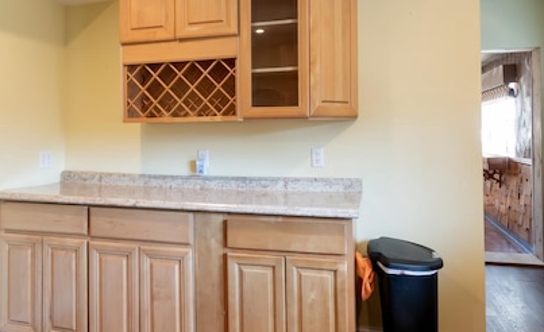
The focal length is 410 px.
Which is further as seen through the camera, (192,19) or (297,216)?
(192,19)

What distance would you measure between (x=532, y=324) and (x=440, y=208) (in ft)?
3.76

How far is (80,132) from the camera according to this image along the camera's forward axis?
280 centimetres

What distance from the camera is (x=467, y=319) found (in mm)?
2320

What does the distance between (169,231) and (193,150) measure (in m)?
0.75

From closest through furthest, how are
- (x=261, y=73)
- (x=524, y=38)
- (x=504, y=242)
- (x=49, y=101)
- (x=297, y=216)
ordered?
(x=297, y=216) → (x=261, y=73) → (x=49, y=101) → (x=524, y=38) → (x=504, y=242)

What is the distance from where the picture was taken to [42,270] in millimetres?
2170

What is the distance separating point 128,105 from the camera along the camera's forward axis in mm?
2391

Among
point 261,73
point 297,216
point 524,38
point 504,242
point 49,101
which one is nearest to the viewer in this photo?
point 297,216

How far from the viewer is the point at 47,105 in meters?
2.66

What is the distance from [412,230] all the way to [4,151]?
2434 mm

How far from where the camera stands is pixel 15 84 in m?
2.40

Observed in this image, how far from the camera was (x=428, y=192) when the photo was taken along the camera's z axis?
7.64ft

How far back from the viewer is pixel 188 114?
2.34 m

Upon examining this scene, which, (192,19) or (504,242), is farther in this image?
(504,242)

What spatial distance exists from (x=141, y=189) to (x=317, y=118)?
3.94ft

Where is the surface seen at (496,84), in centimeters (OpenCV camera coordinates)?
(279, -103, 527)

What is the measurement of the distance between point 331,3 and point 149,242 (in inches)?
61.3

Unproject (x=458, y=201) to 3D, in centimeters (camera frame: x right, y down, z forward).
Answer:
(101, 19, 230)

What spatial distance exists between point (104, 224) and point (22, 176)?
0.85 meters

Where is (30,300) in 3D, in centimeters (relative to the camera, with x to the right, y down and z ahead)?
(-135, 75, 220)

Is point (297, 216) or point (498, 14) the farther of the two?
point (498, 14)

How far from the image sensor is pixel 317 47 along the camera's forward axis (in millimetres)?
2099
